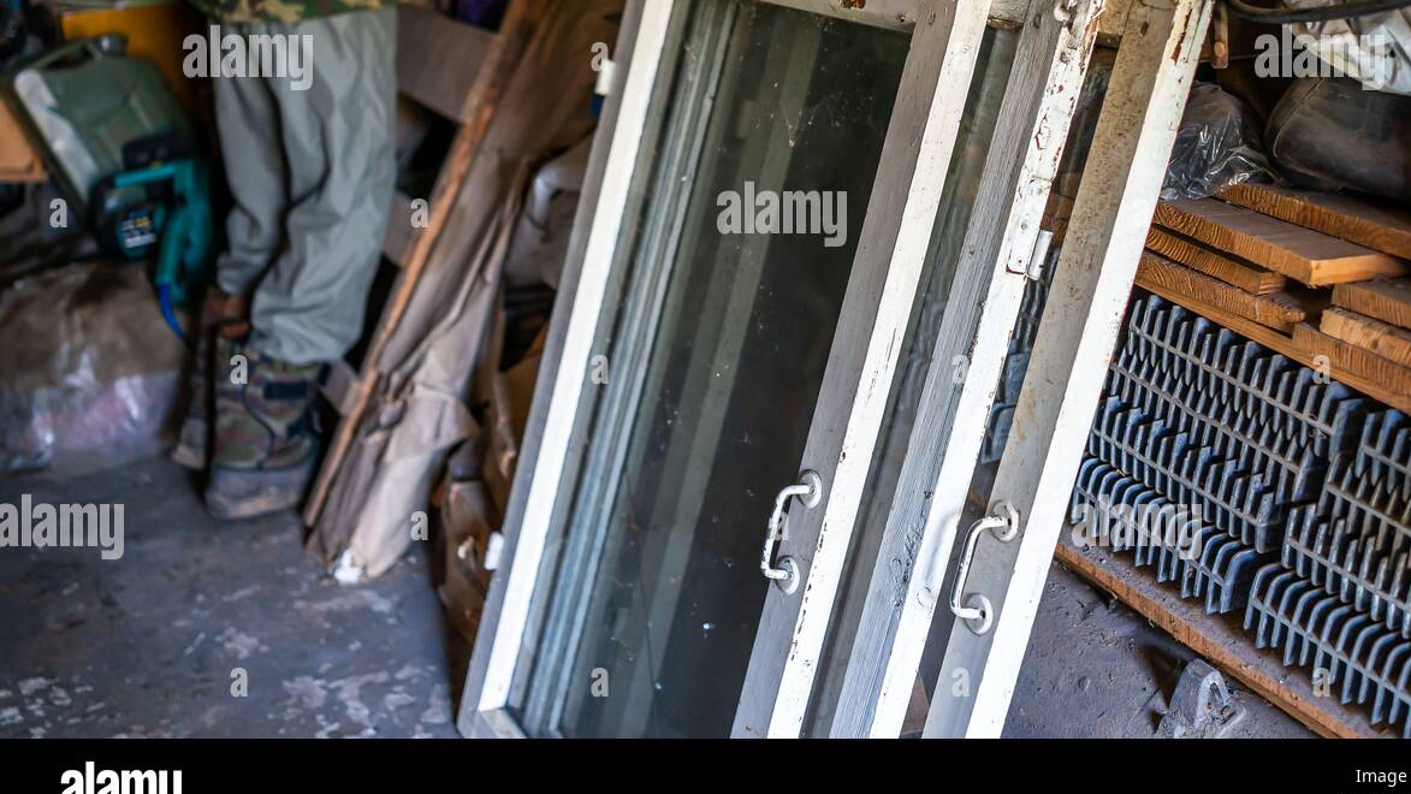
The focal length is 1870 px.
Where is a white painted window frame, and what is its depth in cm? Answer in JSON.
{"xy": [615, 194], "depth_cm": 257.9}
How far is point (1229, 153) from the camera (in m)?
2.23
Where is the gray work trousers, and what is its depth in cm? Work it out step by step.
Position in the image: (310, 179)
Edge pixels: (291, 361), (328, 17)
Size in pixels = √((328 − 291)² + (361 − 17)²) = 346 px
Physical size ≈ 60.3 cm
Depth = focal length × physical size ÷ size in pixels = 1870 × 60.3 ÷ 346 = 325.9 cm
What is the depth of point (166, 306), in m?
3.52
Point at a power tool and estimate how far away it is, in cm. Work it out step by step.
Position in the image: (160, 217)
Edge pixels: (140, 138), (183, 336)
Size in pixels = √((183 − 140)² + (336 − 138)²) = 203 px
Physical size ≈ 39.2 cm
Depth = focal length × physical size ÷ size in pixels = 1870 × 39.2 ÷ 203 = 361.1 cm
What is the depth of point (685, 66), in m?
2.55
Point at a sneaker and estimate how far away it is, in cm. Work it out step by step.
Position in the image: (261, 434)
Edge pixels: (252, 517), (267, 360)
Size in pixels = √((267 − 252)² + (517 − 360)²) = 158 px
Physical size ≈ 28.3 cm
Depth = focal length × physical size ÷ size in pixels = 1870 × 28.3 ÷ 158 = 334.9 cm
